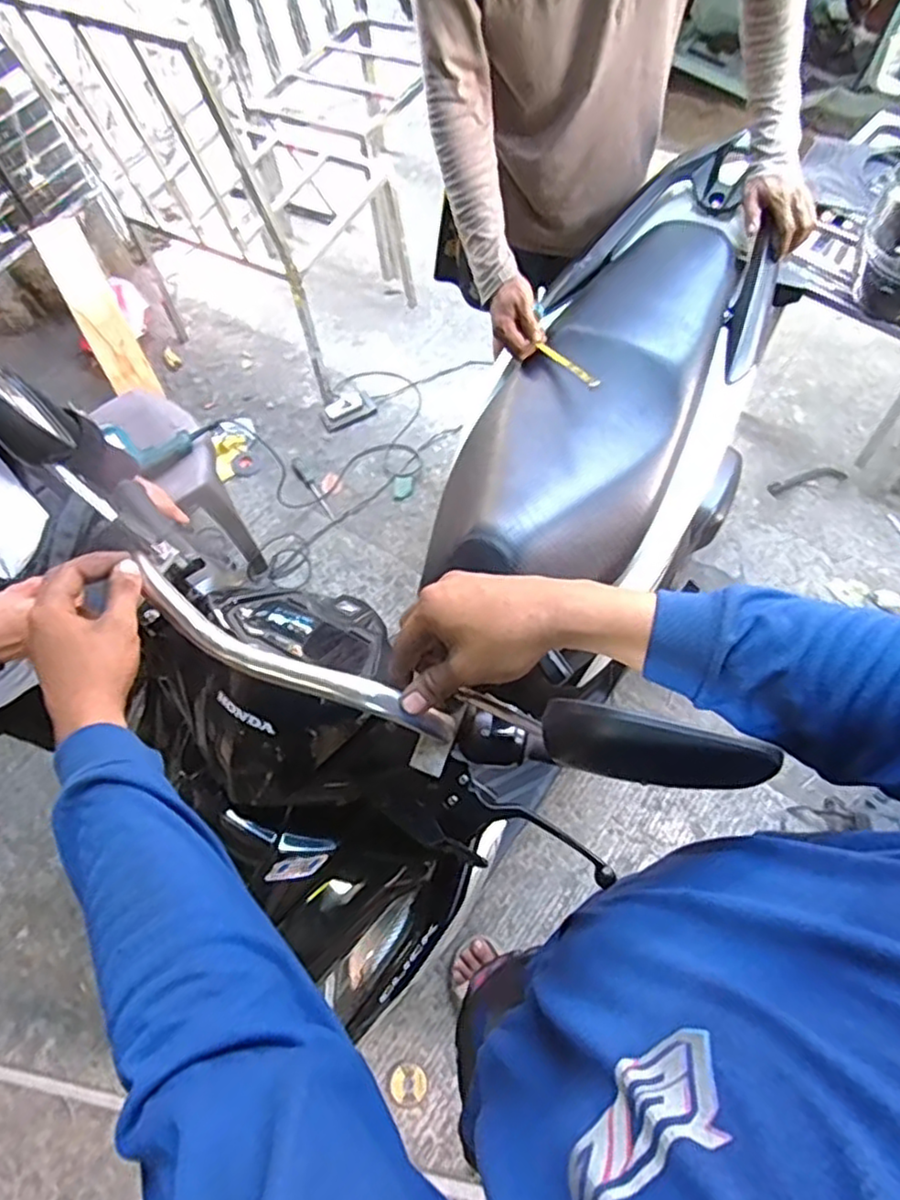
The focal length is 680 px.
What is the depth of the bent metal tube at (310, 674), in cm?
52.0
